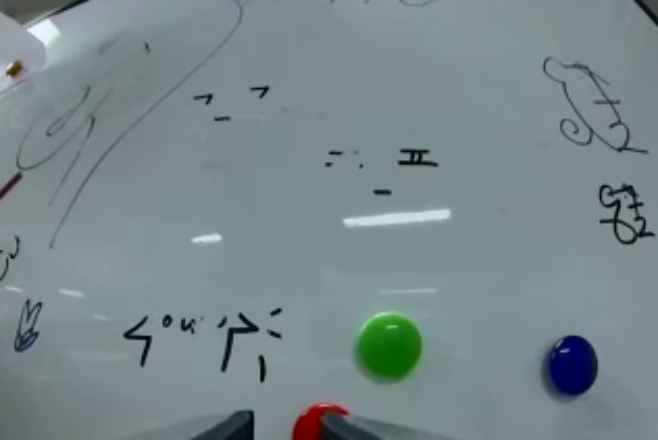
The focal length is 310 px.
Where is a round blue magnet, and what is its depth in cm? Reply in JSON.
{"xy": [569, 368], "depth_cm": 11.7}
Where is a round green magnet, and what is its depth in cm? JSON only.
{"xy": [388, 347], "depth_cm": 13.6}
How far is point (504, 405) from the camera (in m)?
0.123
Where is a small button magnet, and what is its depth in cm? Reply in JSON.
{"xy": [311, 430], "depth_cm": 13.5}
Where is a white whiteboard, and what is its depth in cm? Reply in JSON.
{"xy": [502, 94], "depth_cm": 18.5}
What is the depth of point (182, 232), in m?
0.183
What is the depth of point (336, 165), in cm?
18.3
